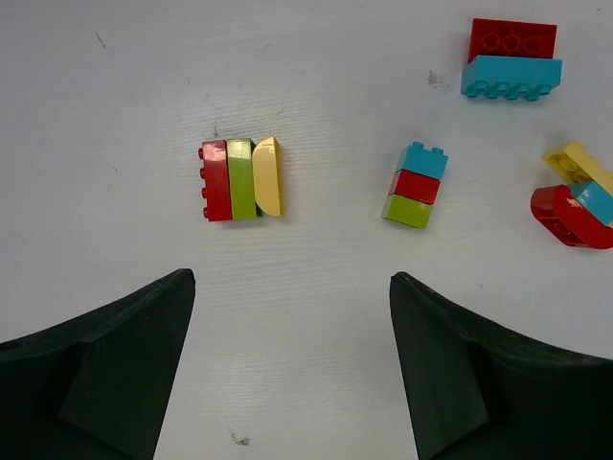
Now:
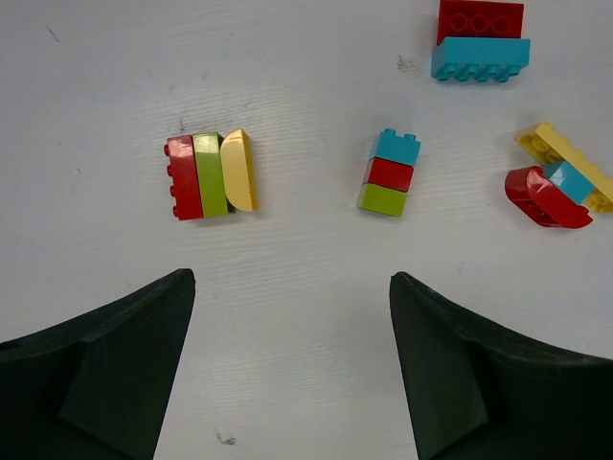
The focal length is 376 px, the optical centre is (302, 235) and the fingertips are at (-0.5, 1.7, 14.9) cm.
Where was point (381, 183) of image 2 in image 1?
[407, 195]
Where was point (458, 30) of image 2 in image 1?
[490, 48]
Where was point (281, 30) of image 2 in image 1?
[316, 43]
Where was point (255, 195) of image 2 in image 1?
[283, 200]
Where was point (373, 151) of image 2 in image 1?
[400, 164]
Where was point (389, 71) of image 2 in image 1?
[419, 86]
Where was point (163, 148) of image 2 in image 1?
[197, 151]
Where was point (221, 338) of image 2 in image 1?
[241, 339]
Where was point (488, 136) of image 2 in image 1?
[516, 154]
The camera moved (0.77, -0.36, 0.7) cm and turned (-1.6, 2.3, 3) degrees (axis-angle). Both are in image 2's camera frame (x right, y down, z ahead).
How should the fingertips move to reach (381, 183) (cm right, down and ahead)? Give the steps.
In image 1: (407, 195)
Lens distortion: small
Without the rotation = (407, 195) rotated by (1.6, -2.3, -3) degrees = (389, 180)
Disparity in x = 389 - 381 = 8 px, too small to triangulate
Depth ≈ 28.2 cm
Right of the camera = (x - centre x) × depth / focal length = (381 - 302) × 28.2 / 376 = 5.9 cm
Down from the camera = (y - centre y) × depth / focal length = (183 - 235) × 28.2 / 376 = -3.9 cm
Offset = (right, down, depth) - fingertips = (5.9, -3.9, 28.2) - (-0.5, 1.7, 14.9) = (6.4, -5.6, 13.3) cm
If I closed now, would that point be between the fingertips? no
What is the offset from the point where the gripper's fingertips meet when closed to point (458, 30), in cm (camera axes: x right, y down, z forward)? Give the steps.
In image 1: (490, 48)
Lens distortion: small
Without the rotation = (490, 48) rotated by (1.6, -2.3, -3) degrees = (464, 29)
Disparity in x = 464 - 458 = 6 px, too small to triangulate
Depth ≈ 28.3 cm
Right of the camera ≈ 11.9 cm
Down from the camera ≈ -15.7 cm
Offset = (right, down, depth) - fingertips = (11.9, -15.7, 28.3) - (-0.5, 1.7, 14.9) = (12.4, -17.4, 13.4) cm
If I closed now, would that point be between the fingertips? no
